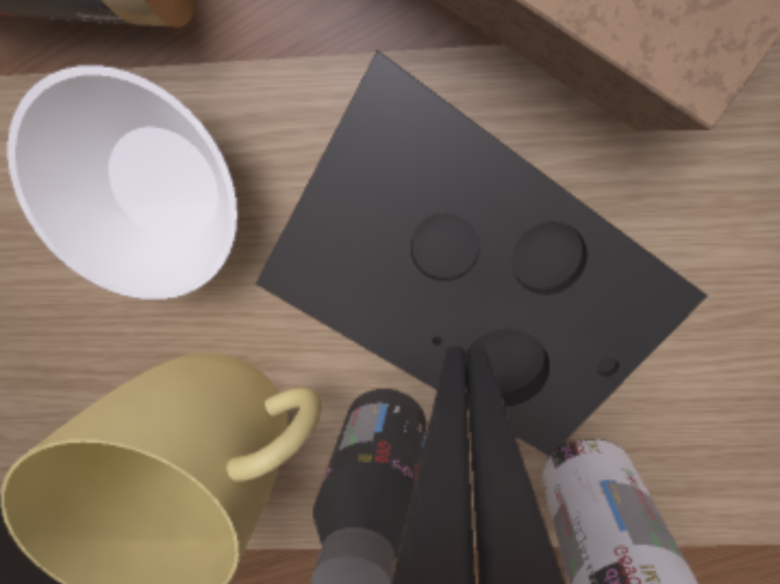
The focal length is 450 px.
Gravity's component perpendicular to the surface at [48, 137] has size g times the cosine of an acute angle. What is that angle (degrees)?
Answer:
58
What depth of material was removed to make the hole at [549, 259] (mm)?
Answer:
9
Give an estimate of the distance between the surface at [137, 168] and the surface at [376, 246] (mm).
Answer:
114
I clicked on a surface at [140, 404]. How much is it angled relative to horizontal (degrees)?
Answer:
88
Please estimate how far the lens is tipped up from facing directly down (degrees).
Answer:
21
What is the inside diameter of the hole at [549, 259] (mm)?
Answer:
34
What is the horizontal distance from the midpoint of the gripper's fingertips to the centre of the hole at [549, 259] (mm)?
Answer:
47
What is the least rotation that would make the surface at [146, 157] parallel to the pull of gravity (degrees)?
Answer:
90
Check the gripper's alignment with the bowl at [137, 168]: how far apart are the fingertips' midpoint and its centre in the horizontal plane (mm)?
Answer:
150
